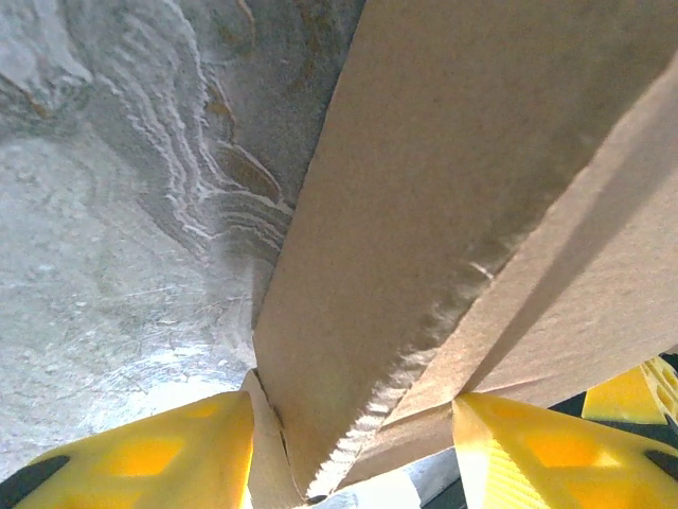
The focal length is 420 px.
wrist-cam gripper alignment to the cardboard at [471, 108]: right 1.3 cm, then up 6.6 cm
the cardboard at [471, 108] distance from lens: 4.6 cm
